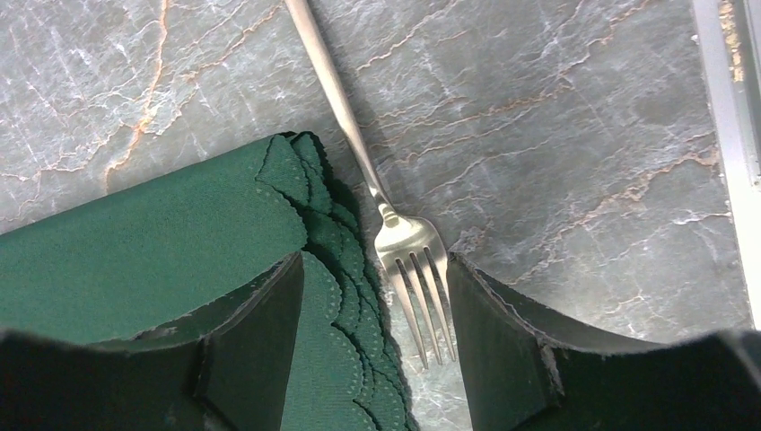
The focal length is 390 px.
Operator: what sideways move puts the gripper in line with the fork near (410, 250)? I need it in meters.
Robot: right: 0.015 m
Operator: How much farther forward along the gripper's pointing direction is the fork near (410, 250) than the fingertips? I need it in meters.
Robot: 0.008 m
